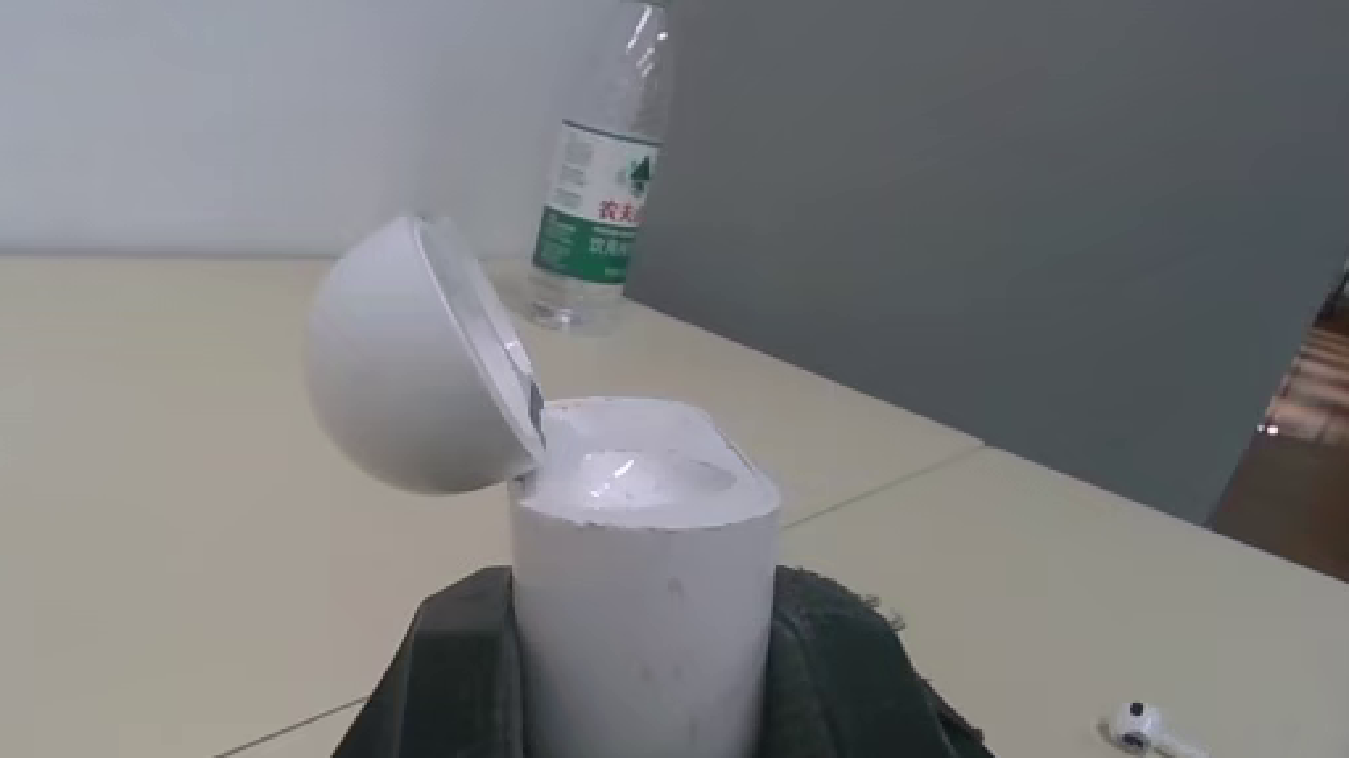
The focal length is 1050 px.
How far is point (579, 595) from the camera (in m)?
0.075
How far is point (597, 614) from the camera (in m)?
0.074
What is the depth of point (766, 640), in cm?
7.9
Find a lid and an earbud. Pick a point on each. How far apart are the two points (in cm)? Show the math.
Lid: at (421, 379), depth ~ 7.5 cm
Earbud: at (1136, 724), depth ~ 33.2 cm
Offset in the image plane ~ 21.3 cm
Depth offset = 33.2 - 7.5 = 25.7 cm
Distance = sqrt(offset in the image plane**2 + depth offset**2) = sqrt(21.3**2 + 25.7**2) = 33.4 cm
